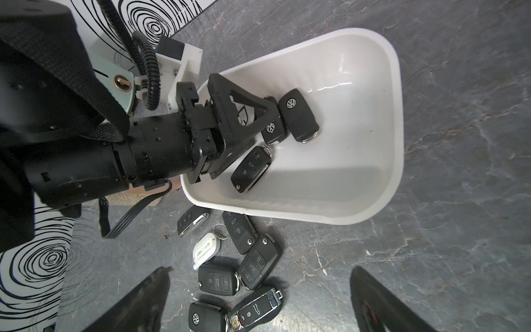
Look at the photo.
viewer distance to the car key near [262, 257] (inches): 8.8
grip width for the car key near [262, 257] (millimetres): 35
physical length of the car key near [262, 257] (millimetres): 67
